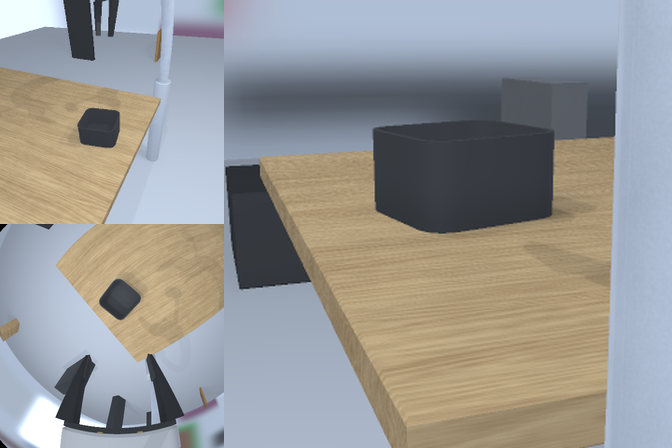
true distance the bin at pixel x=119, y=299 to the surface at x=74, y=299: 90 cm
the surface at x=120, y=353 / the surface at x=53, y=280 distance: 142 cm
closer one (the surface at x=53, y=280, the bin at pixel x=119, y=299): the bin at pixel x=119, y=299
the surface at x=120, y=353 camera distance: 135 cm
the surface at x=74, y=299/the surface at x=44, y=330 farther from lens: the surface at x=44, y=330
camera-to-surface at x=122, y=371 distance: 150 cm
